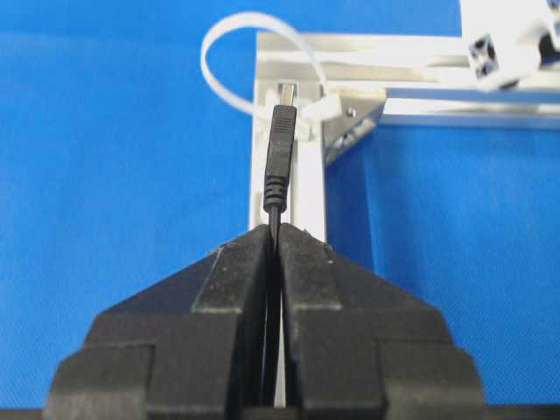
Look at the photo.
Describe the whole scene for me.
A black gripper reaches up from the bottom edge and holds a slim black piece with a silver tip. Behind it, pale metal rails form a frame on a bright blue surface, with an angled metal bracket at the corner. A thin white tube or cable loops over the frame, and a white part with dark spots sits at the top right.
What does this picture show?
A dark gripper holds a slim black and silver piece over a pale metal frame on a blue surface.
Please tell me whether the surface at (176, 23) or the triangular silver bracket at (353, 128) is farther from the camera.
The surface at (176, 23)
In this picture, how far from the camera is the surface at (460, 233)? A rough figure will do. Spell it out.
Twenty-three centimetres
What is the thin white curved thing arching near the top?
A white tube or cable
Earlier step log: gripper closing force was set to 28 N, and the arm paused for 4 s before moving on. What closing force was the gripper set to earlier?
The gripper closing force was set to 28 N.
